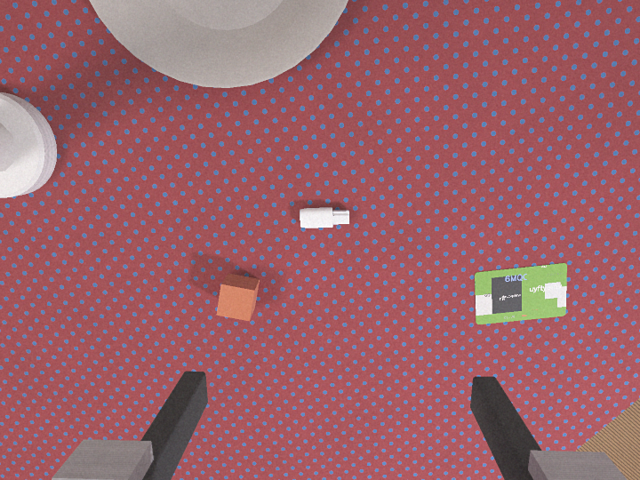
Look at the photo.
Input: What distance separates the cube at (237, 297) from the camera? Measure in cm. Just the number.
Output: 37.9
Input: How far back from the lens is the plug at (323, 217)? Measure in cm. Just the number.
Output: 37.9
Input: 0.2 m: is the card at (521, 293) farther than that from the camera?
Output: yes
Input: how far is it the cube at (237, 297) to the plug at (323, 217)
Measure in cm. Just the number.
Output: 10.5
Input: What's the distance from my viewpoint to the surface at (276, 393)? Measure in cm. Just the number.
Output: 43.7
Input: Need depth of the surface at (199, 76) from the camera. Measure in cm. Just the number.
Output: 34.1
